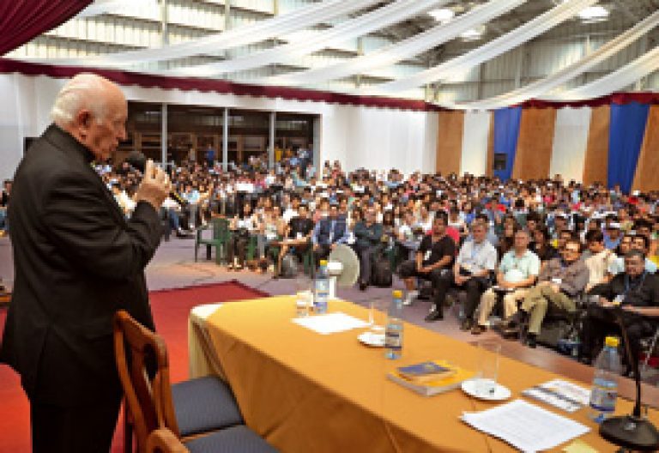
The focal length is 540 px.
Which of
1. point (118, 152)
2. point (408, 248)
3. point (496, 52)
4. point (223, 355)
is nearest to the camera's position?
point (223, 355)

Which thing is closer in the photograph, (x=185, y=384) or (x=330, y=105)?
(x=185, y=384)

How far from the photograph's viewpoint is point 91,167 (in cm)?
155

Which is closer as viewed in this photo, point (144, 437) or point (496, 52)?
point (144, 437)

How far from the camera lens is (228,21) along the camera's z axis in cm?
1461

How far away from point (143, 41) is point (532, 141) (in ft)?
36.2

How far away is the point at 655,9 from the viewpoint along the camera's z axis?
13719 millimetres

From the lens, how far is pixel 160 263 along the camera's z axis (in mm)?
7703

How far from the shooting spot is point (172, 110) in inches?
551

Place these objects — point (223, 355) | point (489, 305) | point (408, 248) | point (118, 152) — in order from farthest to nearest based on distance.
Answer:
point (118, 152)
point (408, 248)
point (489, 305)
point (223, 355)

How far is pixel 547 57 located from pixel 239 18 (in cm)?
917

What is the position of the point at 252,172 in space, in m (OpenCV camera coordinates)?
(-1.90, -1.33, 13.46)

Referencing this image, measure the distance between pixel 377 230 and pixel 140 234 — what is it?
220 inches

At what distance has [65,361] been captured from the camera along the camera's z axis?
4.95 ft

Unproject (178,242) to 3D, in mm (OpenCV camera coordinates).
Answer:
(-2711, 286, 9773)

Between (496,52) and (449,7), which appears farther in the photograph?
(449,7)

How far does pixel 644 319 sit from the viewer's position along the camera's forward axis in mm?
4066

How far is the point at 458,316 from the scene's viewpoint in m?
5.59

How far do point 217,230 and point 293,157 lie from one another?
8435 mm

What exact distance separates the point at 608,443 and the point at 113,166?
1364 cm

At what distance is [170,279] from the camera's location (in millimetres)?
6746

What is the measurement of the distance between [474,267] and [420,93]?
14.4 metres

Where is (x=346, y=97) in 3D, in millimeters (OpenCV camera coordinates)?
(485, -3743, 15734)
